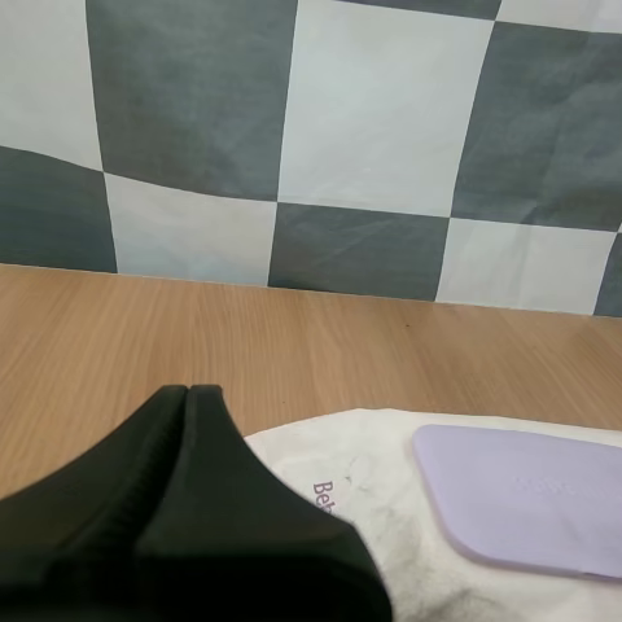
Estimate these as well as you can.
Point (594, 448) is 7.3 cm above the tabletop.
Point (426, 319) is 0.0 cm above the tabletop.
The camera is 22.6 cm above the tabletop.
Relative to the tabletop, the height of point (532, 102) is 17.3 cm.
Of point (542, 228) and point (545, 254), point (542, 228) is higher.
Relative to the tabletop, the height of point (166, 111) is 13.9 cm.
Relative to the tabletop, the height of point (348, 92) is 16.6 cm.
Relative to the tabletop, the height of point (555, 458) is 7.6 cm.
